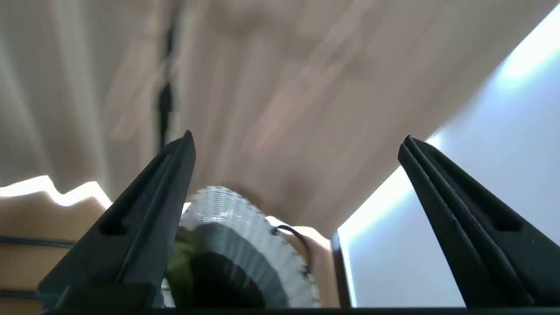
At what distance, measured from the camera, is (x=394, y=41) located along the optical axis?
2.423ft

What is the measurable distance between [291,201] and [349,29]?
2.535 feet

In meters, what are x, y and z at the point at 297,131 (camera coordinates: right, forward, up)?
(0.069, 0.977, 0.095)

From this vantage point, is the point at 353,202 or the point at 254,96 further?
the point at 353,202

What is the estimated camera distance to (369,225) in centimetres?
107.5

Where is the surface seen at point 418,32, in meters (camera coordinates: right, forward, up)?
(0.367, 0.724, 0.328)

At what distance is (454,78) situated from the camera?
0.785 metres

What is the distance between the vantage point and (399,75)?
2.701 feet

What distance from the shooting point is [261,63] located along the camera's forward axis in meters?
0.762

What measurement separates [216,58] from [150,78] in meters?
0.186

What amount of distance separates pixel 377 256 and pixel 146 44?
97.9 centimetres

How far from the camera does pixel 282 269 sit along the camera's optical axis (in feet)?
2.511

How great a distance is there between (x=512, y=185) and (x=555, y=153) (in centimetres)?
10.4

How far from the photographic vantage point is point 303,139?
99.6cm

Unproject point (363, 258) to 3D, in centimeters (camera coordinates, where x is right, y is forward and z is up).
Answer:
(33.3, 108.4, -38.1)

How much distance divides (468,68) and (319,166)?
0.570 meters

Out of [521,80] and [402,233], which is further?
[402,233]

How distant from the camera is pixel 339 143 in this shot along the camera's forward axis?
1.041 meters

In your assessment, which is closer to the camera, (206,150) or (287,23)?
(287,23)

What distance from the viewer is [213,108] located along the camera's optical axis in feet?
2.820

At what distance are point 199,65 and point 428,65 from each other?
63.0 centimetres
